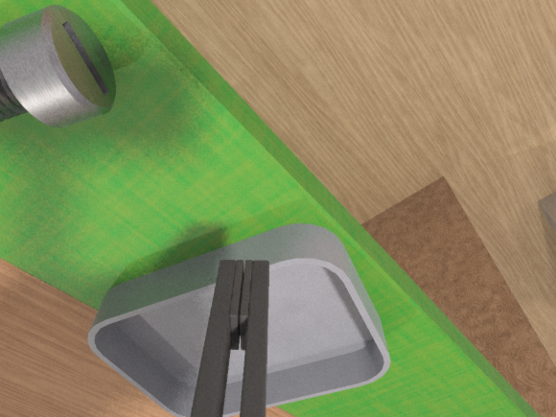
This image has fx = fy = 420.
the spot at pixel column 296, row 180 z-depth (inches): 8.1
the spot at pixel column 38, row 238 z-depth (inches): 8.8
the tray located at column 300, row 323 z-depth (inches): 10.3
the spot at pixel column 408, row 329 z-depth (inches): 10.7
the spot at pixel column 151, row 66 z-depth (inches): 6.6
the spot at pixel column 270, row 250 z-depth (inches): 8.2
